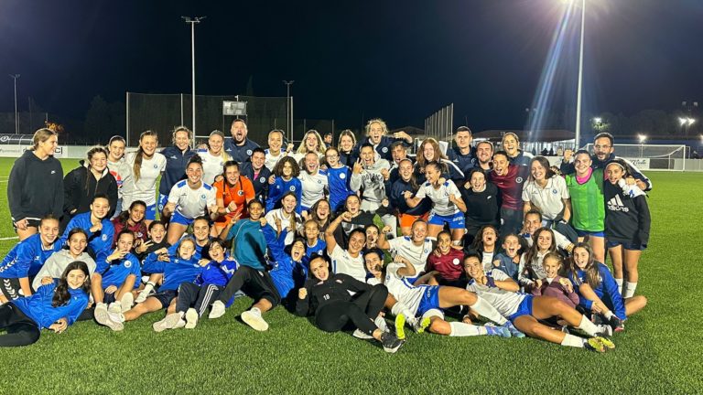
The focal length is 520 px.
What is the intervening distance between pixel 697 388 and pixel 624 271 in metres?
2.14

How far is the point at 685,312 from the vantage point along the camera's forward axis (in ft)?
15.8

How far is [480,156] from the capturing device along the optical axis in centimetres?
610

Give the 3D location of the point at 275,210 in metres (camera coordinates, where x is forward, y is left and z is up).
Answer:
(5.87, 0.85, -0.15)

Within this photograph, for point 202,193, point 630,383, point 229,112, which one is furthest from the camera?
point 229,112

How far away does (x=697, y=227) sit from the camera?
10180mm

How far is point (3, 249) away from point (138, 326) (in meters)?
4.08

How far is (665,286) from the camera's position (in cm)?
573

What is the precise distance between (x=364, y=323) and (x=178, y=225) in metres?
2.86

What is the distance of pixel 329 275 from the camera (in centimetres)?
471

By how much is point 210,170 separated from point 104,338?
2970 mm

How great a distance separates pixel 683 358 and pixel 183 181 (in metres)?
4.95

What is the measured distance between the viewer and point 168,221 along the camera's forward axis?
19.9ft

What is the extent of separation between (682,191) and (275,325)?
57.3 ft

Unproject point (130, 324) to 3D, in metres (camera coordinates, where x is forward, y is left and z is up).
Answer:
(4.37, 1.84, -1.06)

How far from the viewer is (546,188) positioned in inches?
216

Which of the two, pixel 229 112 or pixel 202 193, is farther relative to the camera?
pixel 229 112

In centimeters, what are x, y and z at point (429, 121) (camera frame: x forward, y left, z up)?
(3719, -556, 543)

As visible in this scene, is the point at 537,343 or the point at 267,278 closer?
the point at 537,343

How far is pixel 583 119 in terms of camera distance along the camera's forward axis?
72875mm

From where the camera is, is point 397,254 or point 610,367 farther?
point 397,254

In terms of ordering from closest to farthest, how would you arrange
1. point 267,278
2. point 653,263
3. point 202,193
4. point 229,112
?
point 267,278 < point 202,193 < point 653,263 < point 229,112

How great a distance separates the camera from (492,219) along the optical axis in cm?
588
